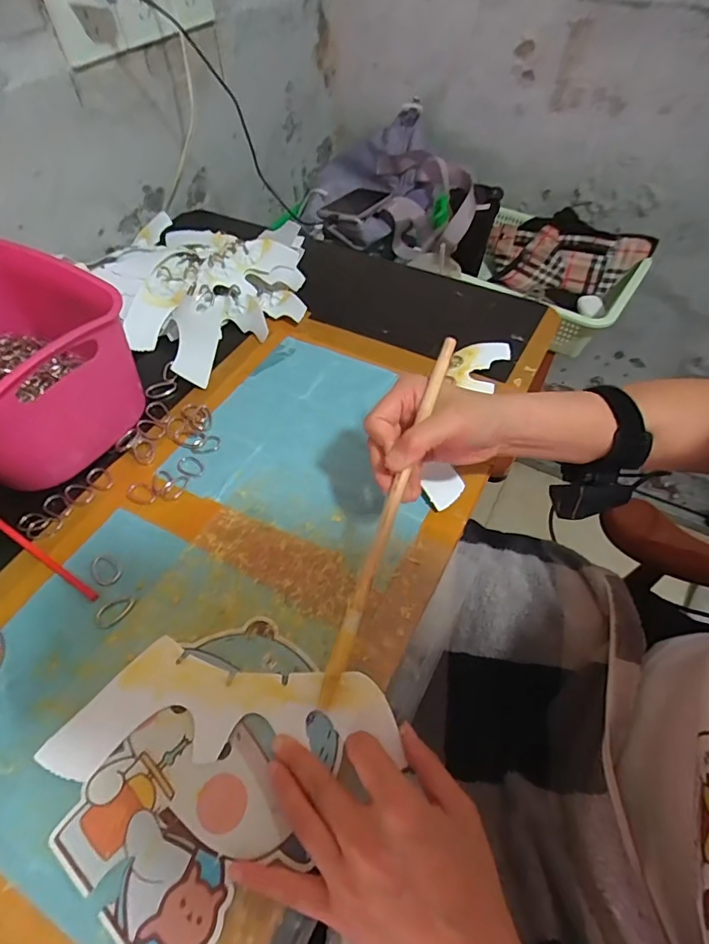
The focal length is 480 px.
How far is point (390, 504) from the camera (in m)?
0.335
